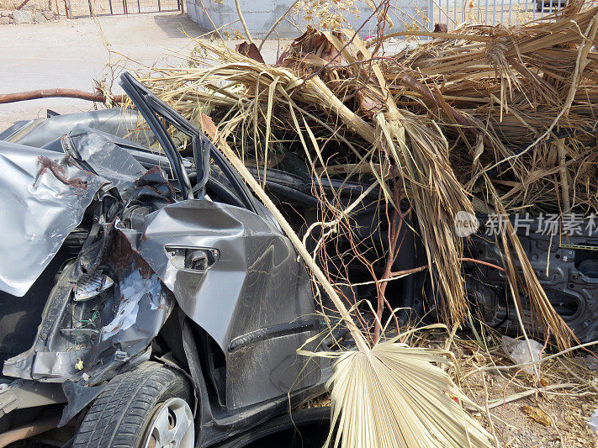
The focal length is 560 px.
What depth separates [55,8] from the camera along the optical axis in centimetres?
1941

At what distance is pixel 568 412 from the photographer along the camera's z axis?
3.02 m

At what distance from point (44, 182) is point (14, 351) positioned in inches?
26.9

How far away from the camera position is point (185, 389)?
2.20 m

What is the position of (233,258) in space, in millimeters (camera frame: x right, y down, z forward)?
(-275, 145, 2350)

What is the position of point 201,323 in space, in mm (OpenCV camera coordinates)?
(-377, 383, 2164)

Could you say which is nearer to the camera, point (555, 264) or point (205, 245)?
point (205, 245)

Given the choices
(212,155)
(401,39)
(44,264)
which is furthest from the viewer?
(401,39)

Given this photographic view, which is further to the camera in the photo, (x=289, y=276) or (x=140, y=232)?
(x=289, y=276)

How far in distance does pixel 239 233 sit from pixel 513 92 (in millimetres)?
1994

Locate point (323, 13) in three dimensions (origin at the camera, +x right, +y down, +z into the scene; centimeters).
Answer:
(18, -159, 422)

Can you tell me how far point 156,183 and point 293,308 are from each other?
0.87 m

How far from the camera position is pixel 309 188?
3.31 metres

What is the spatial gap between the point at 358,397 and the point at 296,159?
169 centimetres

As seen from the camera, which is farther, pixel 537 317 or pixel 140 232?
pixel 537 317

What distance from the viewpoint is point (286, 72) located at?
344 centimetres

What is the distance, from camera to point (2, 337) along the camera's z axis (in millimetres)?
2260

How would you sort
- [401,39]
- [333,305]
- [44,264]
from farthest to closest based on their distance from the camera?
[401,39], [333,305], [44,264]

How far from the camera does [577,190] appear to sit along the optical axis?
337cm

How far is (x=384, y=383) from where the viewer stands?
2.31 meters

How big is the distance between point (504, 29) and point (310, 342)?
2.09 metres

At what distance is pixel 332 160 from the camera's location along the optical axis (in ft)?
11.9

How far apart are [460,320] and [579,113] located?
4.56 ft
